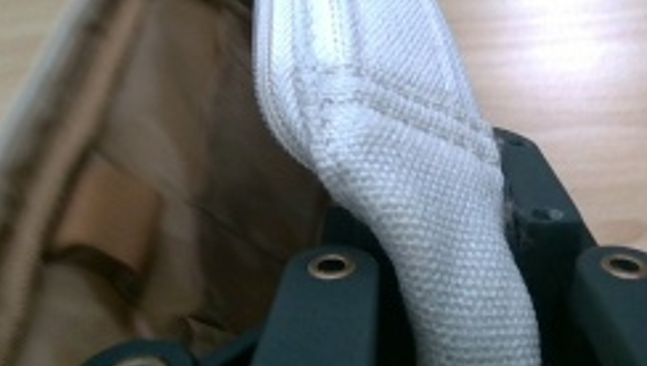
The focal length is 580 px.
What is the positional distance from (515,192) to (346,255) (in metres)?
0.027

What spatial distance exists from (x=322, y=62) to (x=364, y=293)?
0.033 metres

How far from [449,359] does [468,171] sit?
2.5 cm

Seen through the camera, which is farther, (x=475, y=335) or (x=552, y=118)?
(x=552, y=118)

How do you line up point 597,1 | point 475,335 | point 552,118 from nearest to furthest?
point 475,335, point 552,118, point 597,1

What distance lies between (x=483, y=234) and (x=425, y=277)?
0.010 metres

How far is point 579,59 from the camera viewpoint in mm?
249

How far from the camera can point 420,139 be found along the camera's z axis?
0.079 m

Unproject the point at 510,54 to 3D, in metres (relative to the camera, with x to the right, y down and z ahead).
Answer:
(0.089, -0.061, 0.263)

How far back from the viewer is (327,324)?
0.064 meters

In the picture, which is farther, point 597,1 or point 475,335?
point 597,1

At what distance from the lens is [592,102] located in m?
0.231

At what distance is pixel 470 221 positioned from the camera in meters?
0.077

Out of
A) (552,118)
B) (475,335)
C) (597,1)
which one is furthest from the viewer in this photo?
(597,1)

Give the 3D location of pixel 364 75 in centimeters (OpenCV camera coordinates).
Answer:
(0.6, -1.5, 8.0)

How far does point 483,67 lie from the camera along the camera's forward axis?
26.1cm

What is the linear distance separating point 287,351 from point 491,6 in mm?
271

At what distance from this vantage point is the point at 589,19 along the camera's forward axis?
26.6 centimetres

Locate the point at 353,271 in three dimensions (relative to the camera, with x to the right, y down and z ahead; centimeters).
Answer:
(0.4, 1.1, 7.3)

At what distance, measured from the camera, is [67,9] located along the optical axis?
374 mm

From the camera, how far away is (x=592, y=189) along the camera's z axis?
0.667 ft
